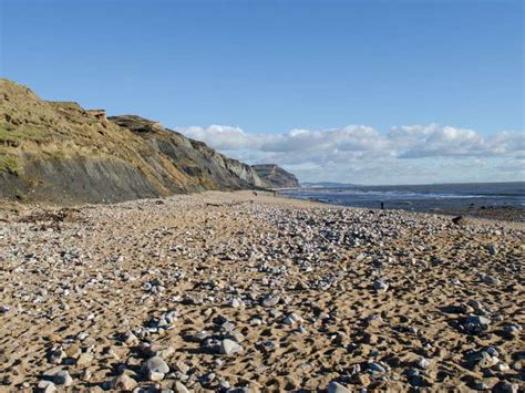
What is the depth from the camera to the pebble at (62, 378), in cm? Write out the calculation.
Edges: (53, 379), (72, 379)
Real size parallel to the image plane ≈ 26.8 cm
Size in pixels = 72 - 53 = 19 px
Focal length ≈ 440 px
Distance = focal length × real size / size in pixels = 440 × 26.8 / 19 = 620.6 cm
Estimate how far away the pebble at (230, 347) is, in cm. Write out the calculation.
Edges: (219, 347), (242, 348)
Real size parallel to the image plane ≈ 36.2 cm
Size in pixels = √((242 - 219)² + (348 - 347)²) = 23 px
Distance = focal length × real size / size in pixels = 440 × 36.2 / 23 = 692.5 cm
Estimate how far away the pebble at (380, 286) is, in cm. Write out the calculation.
Edges: (372, 286), (388, 286)
Real size parallel to the image plane ≈ 37.9 cm
Size in pixels = 388 - 372 = 16 px
Distance = focal length × real size / size in pixels = 440 × 37.9 / 16 = 1042.2 cm
